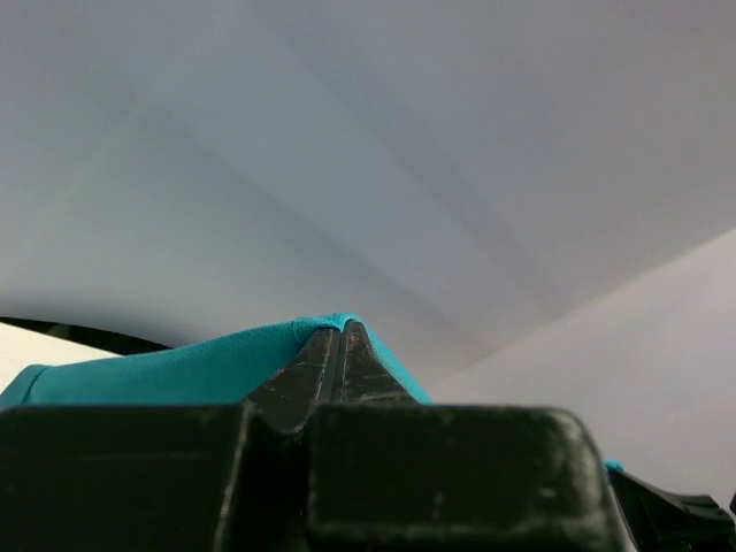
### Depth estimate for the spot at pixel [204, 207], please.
546 mm

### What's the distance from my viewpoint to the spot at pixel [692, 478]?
719 mm

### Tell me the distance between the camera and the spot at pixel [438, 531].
29 mm

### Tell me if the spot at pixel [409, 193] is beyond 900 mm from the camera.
no

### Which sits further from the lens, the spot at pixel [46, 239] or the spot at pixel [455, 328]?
the spot at pixel [455, 328]

